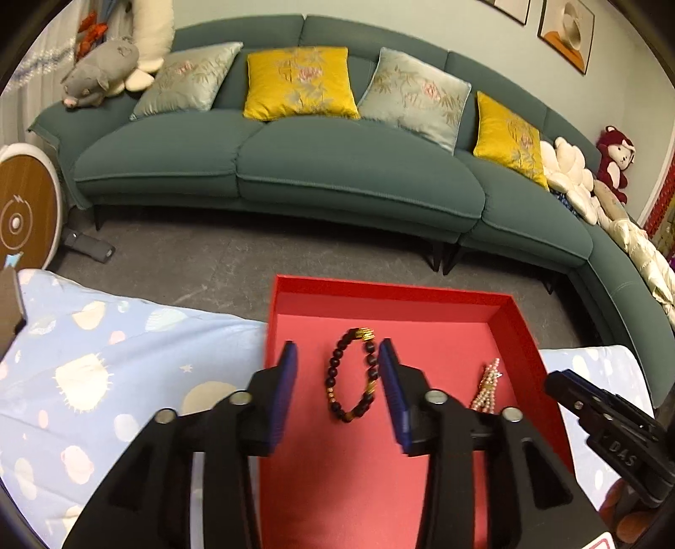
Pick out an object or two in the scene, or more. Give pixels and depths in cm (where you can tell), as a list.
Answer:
- dark bead bracelet [352, 376]
- red tray [392, 295]: 21.9 cm

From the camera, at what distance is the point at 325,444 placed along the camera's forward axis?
0.161 m

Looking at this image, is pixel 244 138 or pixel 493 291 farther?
pixel 493 291

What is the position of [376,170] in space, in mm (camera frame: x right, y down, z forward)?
(94, -287, 616)

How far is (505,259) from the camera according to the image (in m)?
1.113

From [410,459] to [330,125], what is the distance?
85.0cm

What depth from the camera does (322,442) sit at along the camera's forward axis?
0.532ft

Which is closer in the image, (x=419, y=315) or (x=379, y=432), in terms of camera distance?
(x=379, y=432)

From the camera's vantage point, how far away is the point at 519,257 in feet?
2.584

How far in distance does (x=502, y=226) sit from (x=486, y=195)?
0.105 metres

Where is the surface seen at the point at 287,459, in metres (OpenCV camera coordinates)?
(-0.036, 0.121, 0.149)

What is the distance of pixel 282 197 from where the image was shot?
640mm

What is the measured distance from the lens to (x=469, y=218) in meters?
0.685

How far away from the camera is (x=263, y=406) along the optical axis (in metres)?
0.076

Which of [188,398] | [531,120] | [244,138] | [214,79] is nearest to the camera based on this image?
[188,398]

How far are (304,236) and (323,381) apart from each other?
794mm

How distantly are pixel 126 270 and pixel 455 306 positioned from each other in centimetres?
95.7

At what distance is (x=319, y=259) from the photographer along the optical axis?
876 mm
